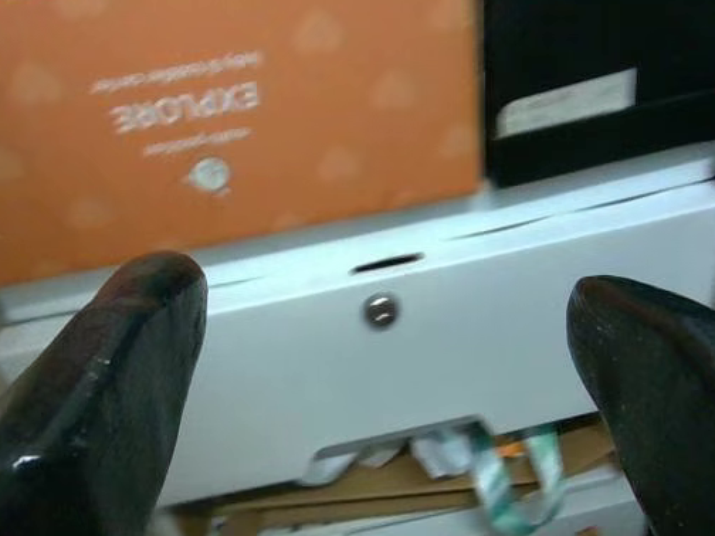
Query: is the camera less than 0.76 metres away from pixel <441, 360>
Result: yes
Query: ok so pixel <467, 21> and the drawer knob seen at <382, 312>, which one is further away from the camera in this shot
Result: drawer knob seen at <382, 312>
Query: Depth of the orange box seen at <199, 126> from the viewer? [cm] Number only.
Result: 27.7
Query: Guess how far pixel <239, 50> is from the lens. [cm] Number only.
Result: 25.9
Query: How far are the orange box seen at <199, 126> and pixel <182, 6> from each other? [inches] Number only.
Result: 2.2
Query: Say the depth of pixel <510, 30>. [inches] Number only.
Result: 10.7
